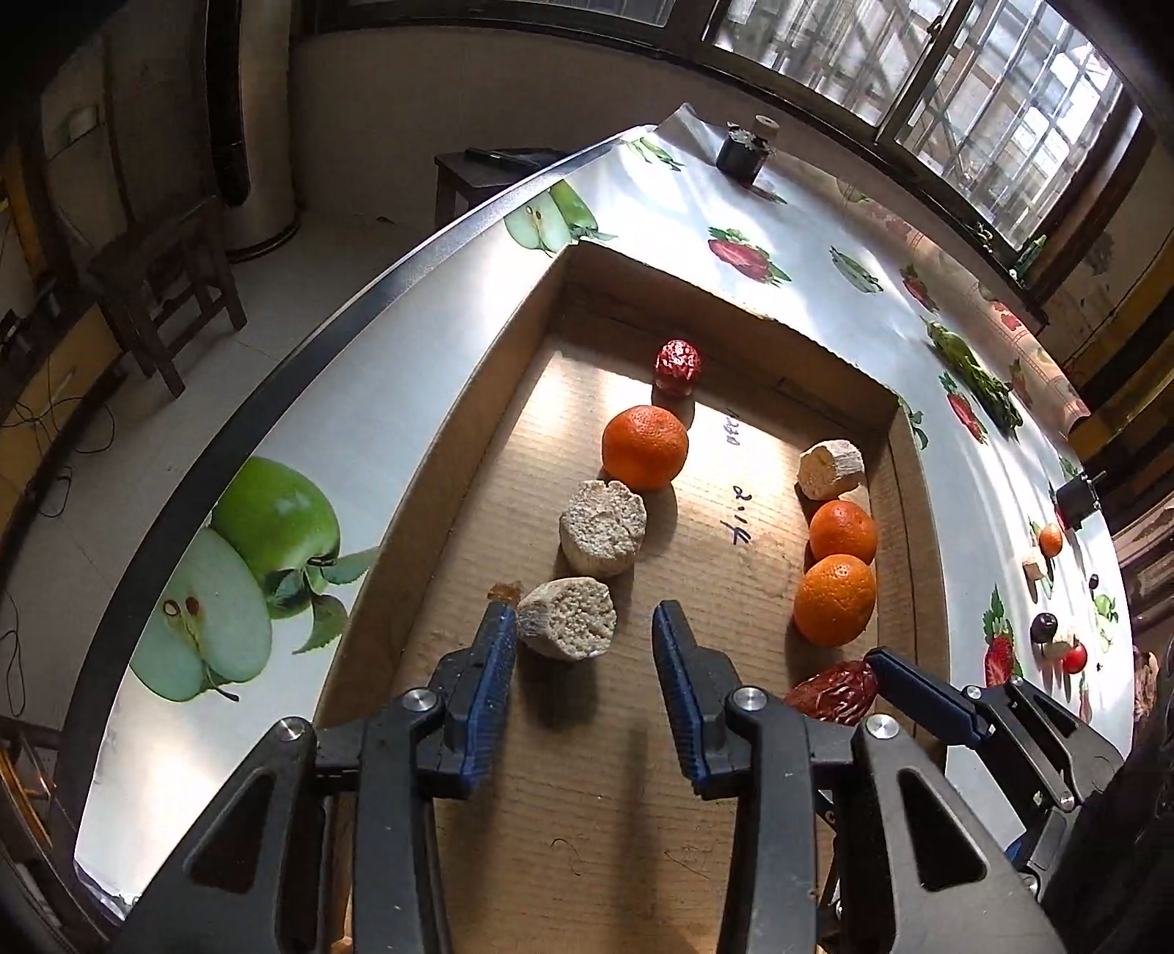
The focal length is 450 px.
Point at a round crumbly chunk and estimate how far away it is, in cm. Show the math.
Location: (564, 617)
Edges: (561, 579), (571, 661)
Size in pixels = √((571 − 561)² + (661 − 579)²) = 83 px
Real size ≈ 2.3 cm
Distance = focal length × real size ÷ size in pixels = 450 × 2.3 ÷ 83 = 12.5 cm
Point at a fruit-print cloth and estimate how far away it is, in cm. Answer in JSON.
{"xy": [800, 249], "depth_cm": 36.7}
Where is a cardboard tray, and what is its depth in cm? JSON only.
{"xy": [585, 842], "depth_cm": 10.8}
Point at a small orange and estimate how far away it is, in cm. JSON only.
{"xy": [837, 591], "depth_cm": 14.0}
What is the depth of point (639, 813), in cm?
11.6
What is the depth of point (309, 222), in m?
1.314
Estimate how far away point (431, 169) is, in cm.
114.7
